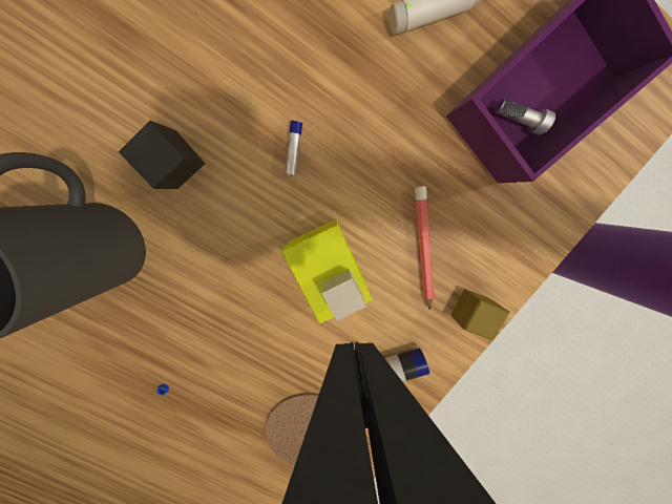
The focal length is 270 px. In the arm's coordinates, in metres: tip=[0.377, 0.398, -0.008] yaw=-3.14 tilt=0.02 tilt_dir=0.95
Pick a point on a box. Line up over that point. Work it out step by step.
Box: pixel (321, 265)
Going straight down, the gripper lands at: (344, 287)
Error right in the picture ≈ -0.017 m
Error up in the picture ≈ 0.010 m
Picture right, in the arm's axes = (cos(yaw), sin(yaw)) = (cos(-3.14), sin(-3.14)) = (-1.000, -0.002)
Picture up, in the arm's axes = (-sin(yaw), cos(yaw)) = (0.002, -1.000)
Move = error right × picture right + error up × picture up = -0.017 × (-1.000, -0.002) + 0.010 × (0.002, -1.000) = (0.017, -0.010) m
Goal = tip + move = (0.377, 0.398) + (0.017, -0.010) = (0.394, 0.388) m
Length of the move = √(0.017² + (-0.010)²) = 0.01972 m
Lined up already (within 0.02 m)? 0.01972 < 0.02, so yes
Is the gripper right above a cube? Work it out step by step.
Cube: pixel (342, 295)
Going straight down, the gripper lands at: (344, 287)
Error right in the picture ≈ -0.001 m
Error up in the picture ≈ -0.006 m
Picture right, in the arm's axes = (cos(yaw), sin(yaw)) = (cos(-3.14), sin(-3.14)) = (-1.000, -0.002)
Picture up, in the arm's axes = (-sin(yaw), cos(yaw)) = (0.002, -1.000)
Move = error right × picture right + error up × picture up = -0.001 × (-1.000, -0.002) + (-0.006) × (0.002, -1.000) = (0.001, 0.006) m
Goal = tip + move = (0.377, 0.398) + (0.001, 0.006) = (0.378, 0.404) m
Length of the move = √(0.001² + 0.006²) = 0.006 m
Lined up (within 0.02 m)? 0.006 < 0.02, so yes
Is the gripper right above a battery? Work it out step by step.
Battery: pixel (293, 148)
Going straight down, the gripper lands at: (344, 287)
Error right in the picture ≈ -0.041 m
Error up in the picture ≈ 0.104 m
Picture right, in the arm's axes = (cos(yaw), sin(yaw)) = (cos(-3.14), sin(-3.14)) = (-1.000, -0.002)
Picture up, in the arm's axes = (-sin(yaw), cos(yaw)) = (0.002, -1.000)
Move = error right × picture right + error up × picture up = -0.041 × (-1.000, -0.002) + 0.104 × (0.002, -1.000) = (0.041, -0.104) m
Goal = tip + move = (0.377, 0.398) + (0.041, -0.104) = (0.418, 0.294) m
Length of the move = √(0.041² + (-0.104)²) = 0.112 m
Lined up (within 0.02 m)? 0.112 ≥ 0.02, so no
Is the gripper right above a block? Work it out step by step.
Block: pixel (479, 314)
Going straight down, the gripper lands at: (344, 287)
Error right in the picture ≈ 0.124 m
Error up in the picture ≈ -0.041 m
Picture right, in the arm's axes = (cos(yaw), sin(yaw)) = (cos(-3.14), sin(-3.14)) = (-1.000, -0.002)
Picture up, in the arm's axes = (-sin(yaw), cos(yaw)) = (0.002, -1.000)
Move = error right × picture right + error up × picture up = 0.124 × (-1.000, -0.002) + (-0.041) × (0.002, -1.000) = (-0.124, 0.041) m
Goal = tip + move = (0.377, 0.398) + (-0.124, 0.041) = (0.253, 0.439) m
Length of the move = √((-0.124)² + 0.041²) = 0.131 m
Lined up (within 0.02 m)? 0.131 ≥ 0.02, so no
